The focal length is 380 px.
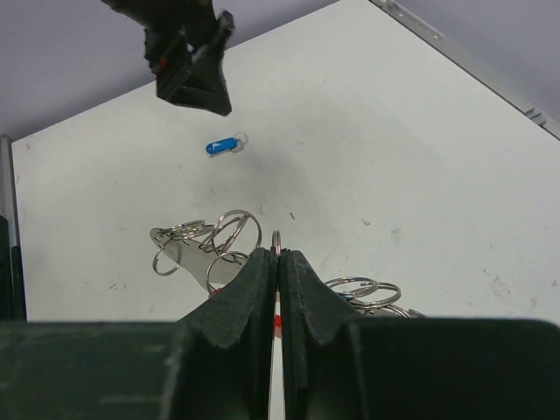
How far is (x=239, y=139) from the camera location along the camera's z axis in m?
0.57

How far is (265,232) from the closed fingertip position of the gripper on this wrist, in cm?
33.0

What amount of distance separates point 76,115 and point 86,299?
1.182 ft

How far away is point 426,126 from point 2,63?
0.65 meters

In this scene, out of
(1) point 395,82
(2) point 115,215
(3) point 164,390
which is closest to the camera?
(3) point 164,390

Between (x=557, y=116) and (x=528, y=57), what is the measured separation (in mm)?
94

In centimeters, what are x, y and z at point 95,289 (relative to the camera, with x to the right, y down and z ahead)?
(-22.7, 9.8, 47.0)

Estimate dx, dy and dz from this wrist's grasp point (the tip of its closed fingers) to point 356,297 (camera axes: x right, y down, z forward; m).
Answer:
(0.084, 0.078, 0.263)

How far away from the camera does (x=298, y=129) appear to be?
566 mm

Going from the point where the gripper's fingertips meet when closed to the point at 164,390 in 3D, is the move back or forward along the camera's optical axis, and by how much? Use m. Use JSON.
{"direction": "back", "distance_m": 0.117}

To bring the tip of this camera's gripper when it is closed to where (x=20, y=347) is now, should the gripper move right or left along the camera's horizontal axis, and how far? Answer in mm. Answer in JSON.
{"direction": "left", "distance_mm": 21}

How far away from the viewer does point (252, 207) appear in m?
0.50

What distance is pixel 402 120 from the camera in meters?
0.55

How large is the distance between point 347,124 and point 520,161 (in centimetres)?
23.1

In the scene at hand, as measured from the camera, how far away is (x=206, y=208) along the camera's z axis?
0.51 metres

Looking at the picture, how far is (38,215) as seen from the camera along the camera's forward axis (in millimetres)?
552

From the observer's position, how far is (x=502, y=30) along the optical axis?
1.777ft

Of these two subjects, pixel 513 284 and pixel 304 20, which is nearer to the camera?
pixel 513 284

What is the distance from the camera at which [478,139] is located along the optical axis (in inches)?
20.02

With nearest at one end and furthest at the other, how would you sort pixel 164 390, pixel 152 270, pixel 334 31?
pixel 164 390 → pixel 152 270 → pixel 334 31

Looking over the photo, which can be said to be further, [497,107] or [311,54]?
[311,54]

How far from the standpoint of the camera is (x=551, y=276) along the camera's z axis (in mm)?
395

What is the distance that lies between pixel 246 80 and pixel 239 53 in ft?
0.27

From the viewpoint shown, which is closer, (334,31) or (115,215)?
(115,215)

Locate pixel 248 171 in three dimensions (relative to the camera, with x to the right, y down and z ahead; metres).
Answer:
(-0.043, -0.054, 0.536)

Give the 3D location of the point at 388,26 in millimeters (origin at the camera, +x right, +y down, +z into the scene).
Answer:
(194, -329, 674)

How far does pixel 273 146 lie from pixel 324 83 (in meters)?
0.15
